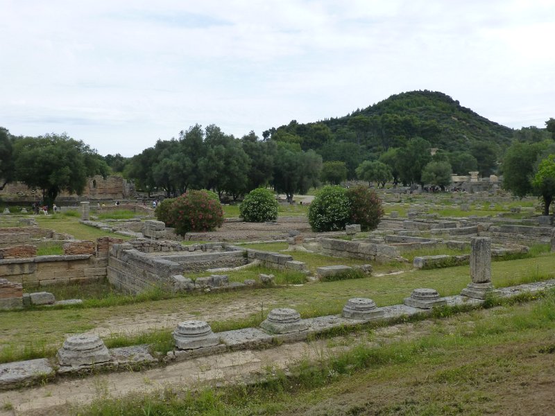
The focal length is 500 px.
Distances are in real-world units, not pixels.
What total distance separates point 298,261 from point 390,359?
324 inches

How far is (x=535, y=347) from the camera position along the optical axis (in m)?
6.08

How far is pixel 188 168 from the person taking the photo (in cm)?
4909

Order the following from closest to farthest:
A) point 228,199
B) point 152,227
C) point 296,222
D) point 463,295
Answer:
point 463,295, point 152,227, point 296,222, point 228,199

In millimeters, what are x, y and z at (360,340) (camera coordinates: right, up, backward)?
(1195, -1915, -7266)

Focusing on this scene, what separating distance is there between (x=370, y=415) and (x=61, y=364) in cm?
364

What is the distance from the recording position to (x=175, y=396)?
526cm

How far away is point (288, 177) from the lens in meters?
55.3

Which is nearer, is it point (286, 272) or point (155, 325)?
point (155, 325)

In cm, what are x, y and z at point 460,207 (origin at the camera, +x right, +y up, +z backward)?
(1580, 3, -4356)

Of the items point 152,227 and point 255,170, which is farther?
point 255,170

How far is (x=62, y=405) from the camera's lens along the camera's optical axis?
16.8 feet

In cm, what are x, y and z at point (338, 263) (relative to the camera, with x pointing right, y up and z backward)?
(197, -179, -1616)

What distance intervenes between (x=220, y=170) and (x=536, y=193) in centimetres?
2739

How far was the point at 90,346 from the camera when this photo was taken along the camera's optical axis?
239 inches

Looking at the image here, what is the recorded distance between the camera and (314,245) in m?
20.1

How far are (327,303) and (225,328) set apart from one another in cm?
248

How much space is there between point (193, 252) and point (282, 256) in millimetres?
4097

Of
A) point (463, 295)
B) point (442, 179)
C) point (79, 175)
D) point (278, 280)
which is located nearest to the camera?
point (463, 295)

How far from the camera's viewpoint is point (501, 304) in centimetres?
948

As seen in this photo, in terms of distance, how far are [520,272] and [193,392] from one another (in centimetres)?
1022

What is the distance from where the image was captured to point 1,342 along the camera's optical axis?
296 inches
